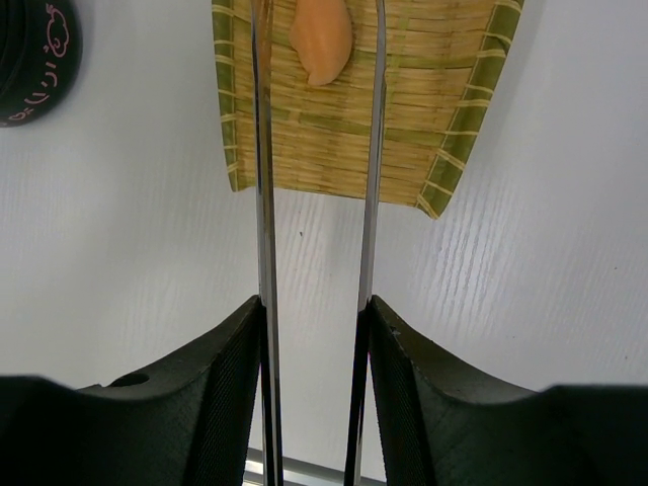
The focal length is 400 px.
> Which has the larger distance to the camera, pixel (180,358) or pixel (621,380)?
Pixel (621,380).
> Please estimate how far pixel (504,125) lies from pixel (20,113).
0.304 m.
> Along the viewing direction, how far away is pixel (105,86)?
0.266 m.
